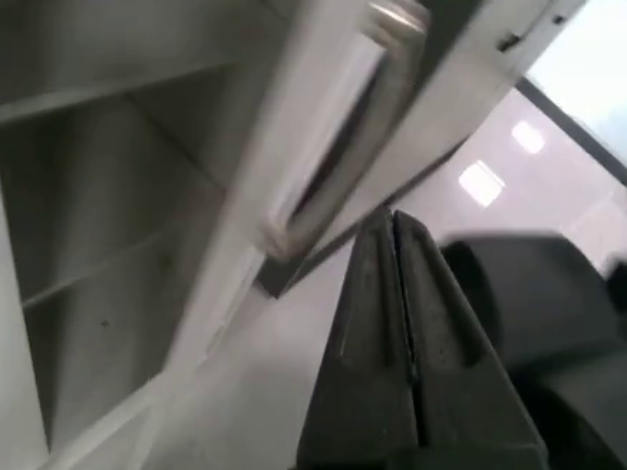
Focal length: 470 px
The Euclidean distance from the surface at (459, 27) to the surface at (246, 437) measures 666 millimetres.
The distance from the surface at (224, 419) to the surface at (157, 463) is 114 millimetres.
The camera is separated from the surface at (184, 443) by 728 millimetres.
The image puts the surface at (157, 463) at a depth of 702 millimetres.
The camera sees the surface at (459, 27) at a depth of 512 millimetres.
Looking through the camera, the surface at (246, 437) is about 762 millimetres away.
